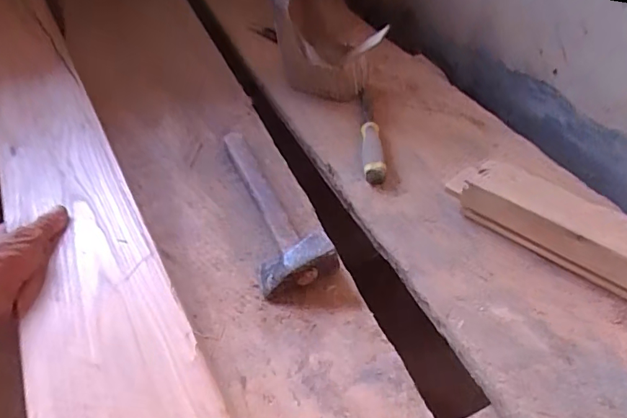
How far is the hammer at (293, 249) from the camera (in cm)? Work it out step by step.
Edges: (229, 132), (271, 296)
Real span across the view ≈ 24.1 cm
Apparent span = sqrt((271 - 229)^2 + (296 - 132)^2) = 169 px
Focal length ≈ 470 px
Depth = focal length * real span / apparent span = 470 * 24.1 / 169 = 67.0 cm
